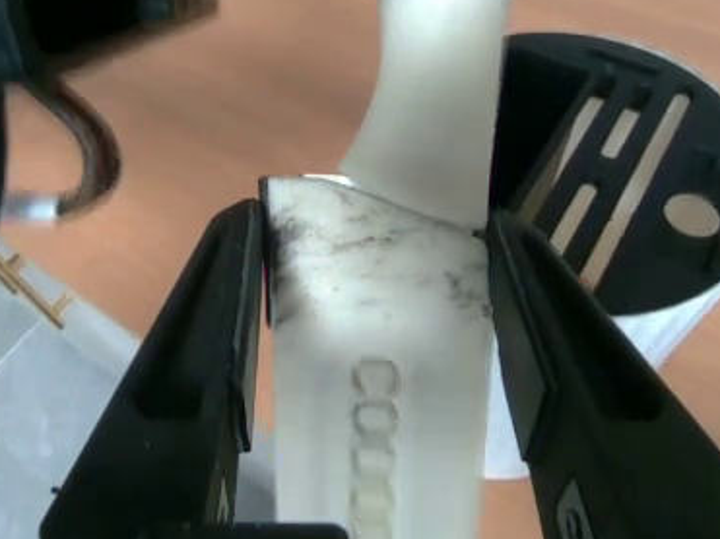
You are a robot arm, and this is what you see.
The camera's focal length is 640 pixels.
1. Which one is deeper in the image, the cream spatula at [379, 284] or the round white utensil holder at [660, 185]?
The round white utensil holder.
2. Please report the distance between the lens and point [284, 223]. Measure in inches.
4.7in.
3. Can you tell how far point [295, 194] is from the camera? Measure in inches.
4.7in.
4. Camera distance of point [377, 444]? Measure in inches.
5.0in.
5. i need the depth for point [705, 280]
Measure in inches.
8.4in.
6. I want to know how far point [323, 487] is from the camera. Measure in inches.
5.1in.
